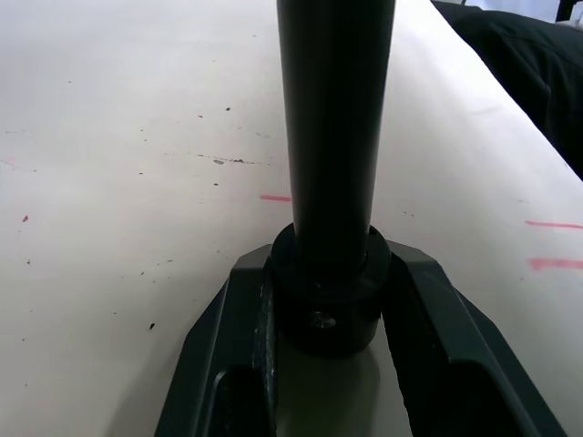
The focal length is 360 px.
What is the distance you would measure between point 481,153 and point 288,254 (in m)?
0.132

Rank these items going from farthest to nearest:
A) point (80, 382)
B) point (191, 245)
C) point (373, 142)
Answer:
1. point (191, 245)
2. point (80, 382)
3. point (373, 142)

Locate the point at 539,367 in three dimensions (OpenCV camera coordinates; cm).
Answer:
(6.4, 4.0, 9.3)

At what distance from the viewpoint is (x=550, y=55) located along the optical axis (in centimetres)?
49.4

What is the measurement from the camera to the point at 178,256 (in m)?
0.112

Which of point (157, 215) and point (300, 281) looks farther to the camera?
point (157, 215)

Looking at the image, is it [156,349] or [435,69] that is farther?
[435,69]

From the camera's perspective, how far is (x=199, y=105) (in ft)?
0.597

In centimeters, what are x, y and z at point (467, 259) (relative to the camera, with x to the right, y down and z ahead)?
(5.8, 1.4, 12.0)

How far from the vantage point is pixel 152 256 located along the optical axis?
111mm

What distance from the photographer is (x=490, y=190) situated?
0.149 metres

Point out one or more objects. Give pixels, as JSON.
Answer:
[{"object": "black rod", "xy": [335, 117]}]

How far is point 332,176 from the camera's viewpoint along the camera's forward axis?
61 millimetres

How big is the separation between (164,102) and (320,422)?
0.164 meters

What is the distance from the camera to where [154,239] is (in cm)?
11.6

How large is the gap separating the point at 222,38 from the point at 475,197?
20.0cm

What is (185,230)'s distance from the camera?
120 mm

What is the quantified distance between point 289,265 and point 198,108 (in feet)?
0.424
